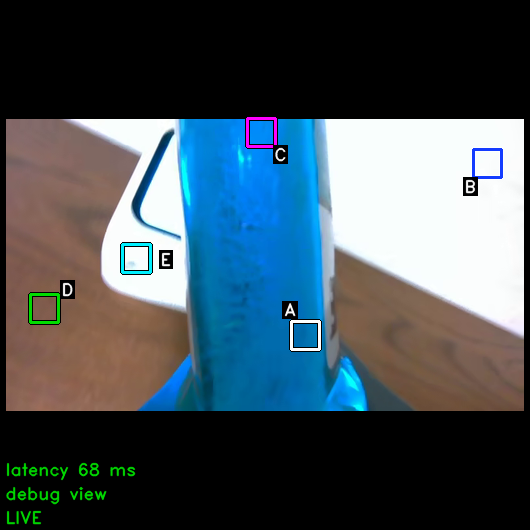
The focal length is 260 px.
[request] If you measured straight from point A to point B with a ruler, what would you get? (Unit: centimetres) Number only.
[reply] 25.0
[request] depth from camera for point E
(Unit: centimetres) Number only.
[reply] 16.5
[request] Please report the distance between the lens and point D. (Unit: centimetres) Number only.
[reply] 17.9
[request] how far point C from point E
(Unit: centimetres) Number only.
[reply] 13.2
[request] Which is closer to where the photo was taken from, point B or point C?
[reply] point C
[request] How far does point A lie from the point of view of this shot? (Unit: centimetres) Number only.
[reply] 6.4
